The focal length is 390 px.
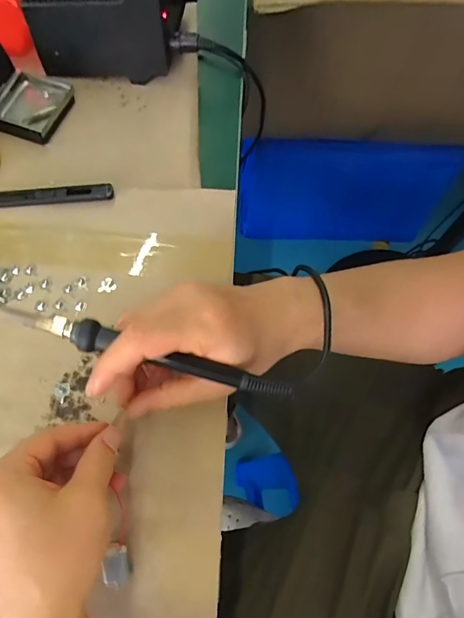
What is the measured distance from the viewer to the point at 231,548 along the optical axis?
389 mm

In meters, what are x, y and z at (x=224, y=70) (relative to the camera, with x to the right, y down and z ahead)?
(-0.017, -0.252, 0.513)

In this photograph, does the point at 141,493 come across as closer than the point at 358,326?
Yes

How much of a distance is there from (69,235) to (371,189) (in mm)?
1014

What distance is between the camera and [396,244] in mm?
1399

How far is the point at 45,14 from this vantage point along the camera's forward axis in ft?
1.429

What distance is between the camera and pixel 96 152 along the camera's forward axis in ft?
1.416

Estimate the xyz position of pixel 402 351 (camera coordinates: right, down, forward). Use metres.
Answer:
(0.152, 0.046, 0.389)

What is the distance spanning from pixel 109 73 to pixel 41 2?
8.1 cm

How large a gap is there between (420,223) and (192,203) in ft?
3.491

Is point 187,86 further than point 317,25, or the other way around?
point 317,25

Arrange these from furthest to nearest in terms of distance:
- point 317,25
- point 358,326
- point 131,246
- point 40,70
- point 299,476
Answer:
point 317,25, point 40,70, point 299,476, point 131,246, point 358,326

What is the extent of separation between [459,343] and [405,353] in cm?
4.5

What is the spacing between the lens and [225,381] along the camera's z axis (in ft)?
0.826

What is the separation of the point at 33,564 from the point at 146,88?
47.1cm

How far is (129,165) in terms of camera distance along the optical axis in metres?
0.425

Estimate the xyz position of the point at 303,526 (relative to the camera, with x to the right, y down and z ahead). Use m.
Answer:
(0.078, 0.238, 0.404)

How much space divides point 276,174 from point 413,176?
0.344 m

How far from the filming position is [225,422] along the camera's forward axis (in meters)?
0.305

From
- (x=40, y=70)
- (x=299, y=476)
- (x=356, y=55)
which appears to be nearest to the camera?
(x=299, y=476)

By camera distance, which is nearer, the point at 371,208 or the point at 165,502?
the point at 165,502

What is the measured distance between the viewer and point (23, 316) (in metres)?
0.243

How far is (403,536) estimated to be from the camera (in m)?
0.344
